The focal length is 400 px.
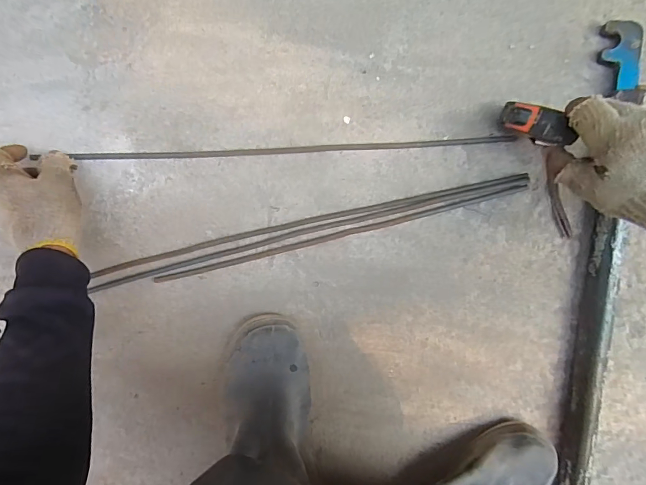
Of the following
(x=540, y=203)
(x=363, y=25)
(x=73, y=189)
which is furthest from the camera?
(x=540, y=203)

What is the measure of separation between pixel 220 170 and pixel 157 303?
0.18m

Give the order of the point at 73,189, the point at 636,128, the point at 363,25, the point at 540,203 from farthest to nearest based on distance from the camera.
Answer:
the point at 540,203, the point at 363,25, the point at 73,189, the point at 636,128

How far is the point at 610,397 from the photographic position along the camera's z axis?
1.774 ft

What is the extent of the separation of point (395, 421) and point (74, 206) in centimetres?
45.8

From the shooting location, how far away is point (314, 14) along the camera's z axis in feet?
1.49

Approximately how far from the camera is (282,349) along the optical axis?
0.46 metres

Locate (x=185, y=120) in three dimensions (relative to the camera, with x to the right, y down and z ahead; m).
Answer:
(-0.164, -0.144, 0.456)

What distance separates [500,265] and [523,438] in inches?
8.09

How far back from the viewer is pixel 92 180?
455 mm

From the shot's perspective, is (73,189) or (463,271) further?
(463,271)

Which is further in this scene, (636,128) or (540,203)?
(540,203)

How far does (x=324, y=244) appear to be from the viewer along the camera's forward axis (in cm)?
48.2

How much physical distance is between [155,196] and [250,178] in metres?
0.12

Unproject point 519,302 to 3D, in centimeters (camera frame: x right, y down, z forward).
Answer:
(23.6, 7.3, 51.2)

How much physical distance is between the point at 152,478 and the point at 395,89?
0.58 metres

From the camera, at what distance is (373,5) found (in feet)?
1.50

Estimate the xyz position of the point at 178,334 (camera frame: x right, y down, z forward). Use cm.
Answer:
(-18.3, 11.5, 48.3)

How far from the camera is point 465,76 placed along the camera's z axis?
476 millimetres

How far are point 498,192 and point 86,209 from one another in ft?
1.62

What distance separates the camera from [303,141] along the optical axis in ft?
1.54

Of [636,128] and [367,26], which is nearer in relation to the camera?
[636,128]
